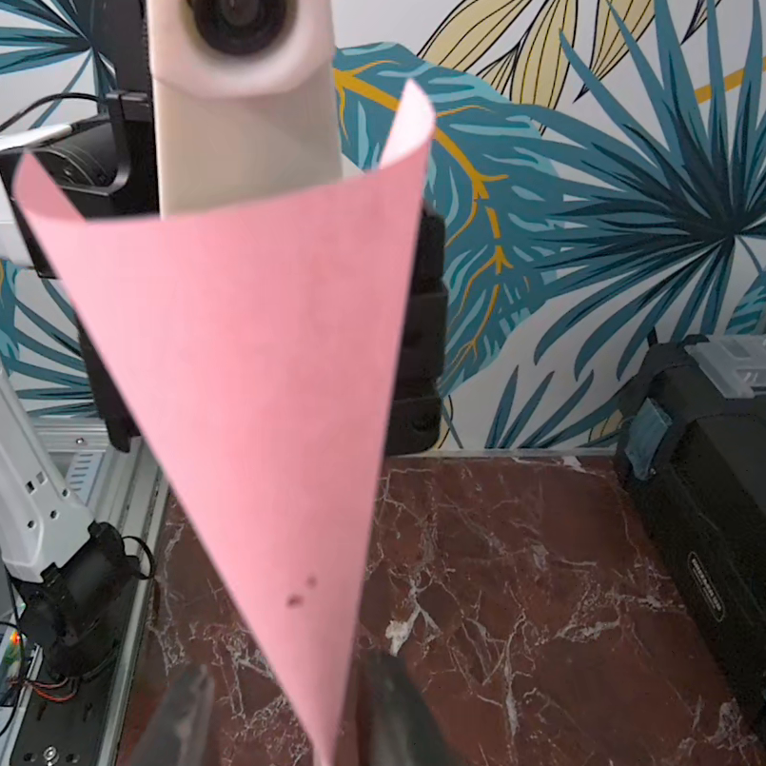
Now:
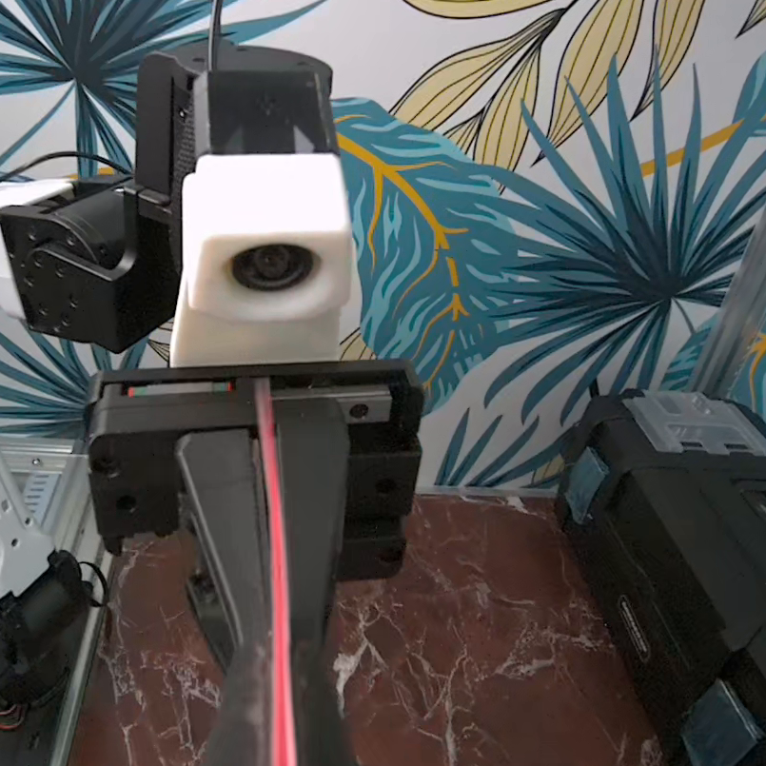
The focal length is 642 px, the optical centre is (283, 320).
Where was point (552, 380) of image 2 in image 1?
[606, 331]
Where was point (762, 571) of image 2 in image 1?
out of view
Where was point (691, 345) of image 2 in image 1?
[759, 286]
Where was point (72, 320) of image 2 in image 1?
moved
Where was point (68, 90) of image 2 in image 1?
[86, 60]
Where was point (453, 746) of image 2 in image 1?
[514, 712]
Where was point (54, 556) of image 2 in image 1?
[94, 527]
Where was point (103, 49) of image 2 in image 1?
[117, 14]
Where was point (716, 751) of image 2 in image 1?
out of view
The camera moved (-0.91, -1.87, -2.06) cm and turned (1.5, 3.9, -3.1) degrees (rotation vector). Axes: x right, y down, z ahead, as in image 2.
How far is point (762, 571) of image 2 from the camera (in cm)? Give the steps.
Match in image 1: out of view, so can't triangulate
Depth by eye ≈ 53.7 cm
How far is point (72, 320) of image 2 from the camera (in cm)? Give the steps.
Match in image 1: it moved, so can't triangulate
Depth by eye ≈ 28.7 cm
